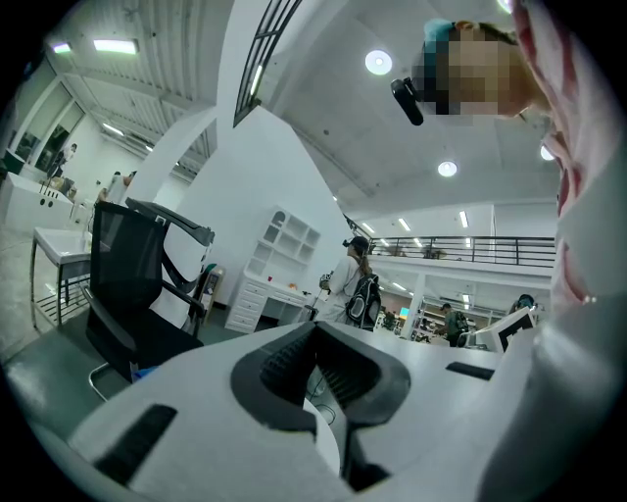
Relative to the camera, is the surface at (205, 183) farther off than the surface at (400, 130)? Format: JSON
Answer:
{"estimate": false}
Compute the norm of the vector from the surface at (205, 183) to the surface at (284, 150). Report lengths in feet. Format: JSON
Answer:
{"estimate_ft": 5}
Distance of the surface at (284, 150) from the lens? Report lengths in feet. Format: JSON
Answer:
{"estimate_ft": 8}
